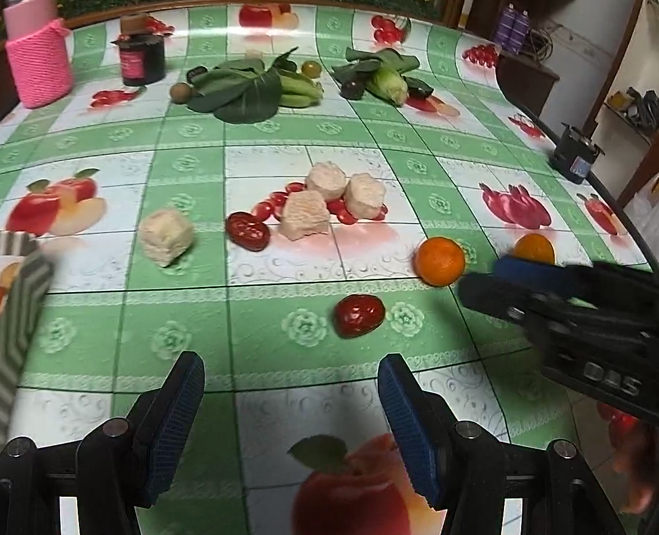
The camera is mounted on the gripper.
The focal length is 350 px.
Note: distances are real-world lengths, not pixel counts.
Question: Give me the direct distance from the spot at column 536, row 140 to the spot at column 319, row 344.
Answer: About 0.481 meters apart.

Question: Seen from the camera, which is farther off, the spot at column 511, row 51 or the spot at column 319, row 344?
Answer: Farther: the spot at column 511, row 51

Question: I'm wondering how far the spot at column 308, row 449 is from the spot at column 250, row 475.
Answer: Straight line: 0.028 meters.

Question: The spot at column 308, row 449 is how far from the camera?
Answer: Somewhere near 0.139 meters.

